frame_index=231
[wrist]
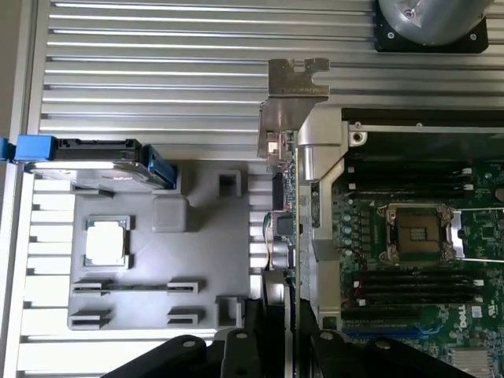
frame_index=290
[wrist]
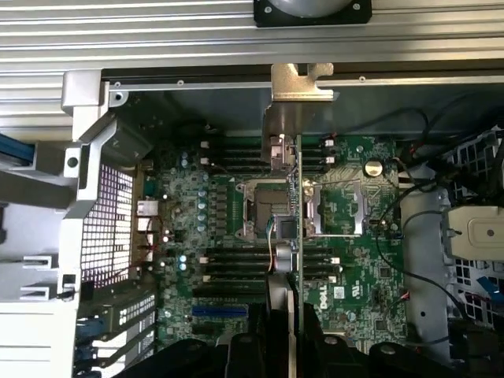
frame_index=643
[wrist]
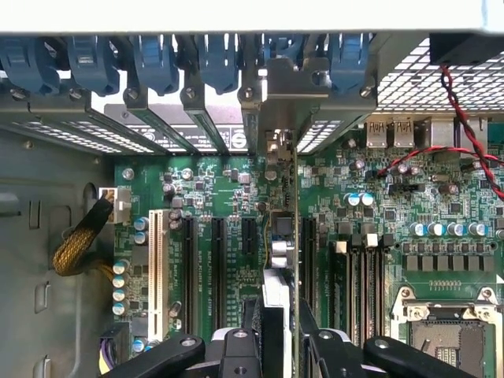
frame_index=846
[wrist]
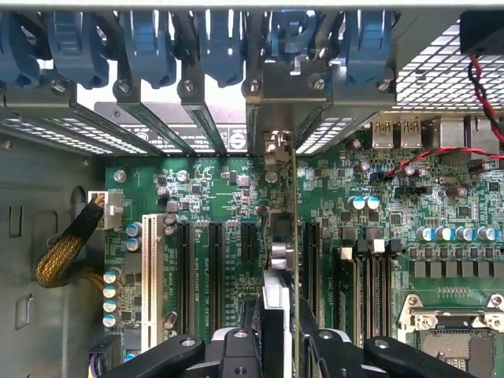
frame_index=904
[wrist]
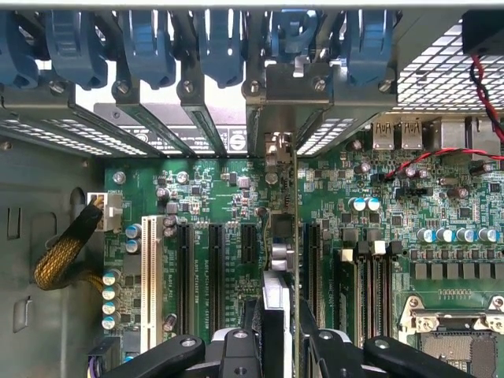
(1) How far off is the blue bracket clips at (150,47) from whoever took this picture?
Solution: 8.2 centimetres
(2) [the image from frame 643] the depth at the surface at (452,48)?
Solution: 8.1 centimetres
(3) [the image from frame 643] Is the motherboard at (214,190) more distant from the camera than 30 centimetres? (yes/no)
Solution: no
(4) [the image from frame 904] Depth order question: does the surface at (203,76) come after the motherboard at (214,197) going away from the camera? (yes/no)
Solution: no
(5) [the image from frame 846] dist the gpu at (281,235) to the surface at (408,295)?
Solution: 11.9 centimetres
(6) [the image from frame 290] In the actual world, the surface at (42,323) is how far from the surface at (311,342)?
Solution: 41.6 centimetres
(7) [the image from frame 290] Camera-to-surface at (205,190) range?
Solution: 37.8 centimetres
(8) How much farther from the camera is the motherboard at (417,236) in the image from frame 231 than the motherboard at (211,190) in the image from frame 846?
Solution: 17.7 centimetres
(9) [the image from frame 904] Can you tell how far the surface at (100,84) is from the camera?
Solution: 9.2 centimetres
